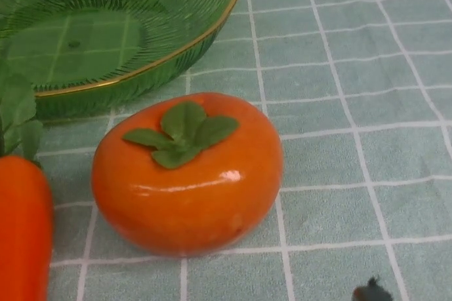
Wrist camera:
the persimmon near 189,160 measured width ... 87 mm
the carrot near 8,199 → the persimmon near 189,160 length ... 86 mm
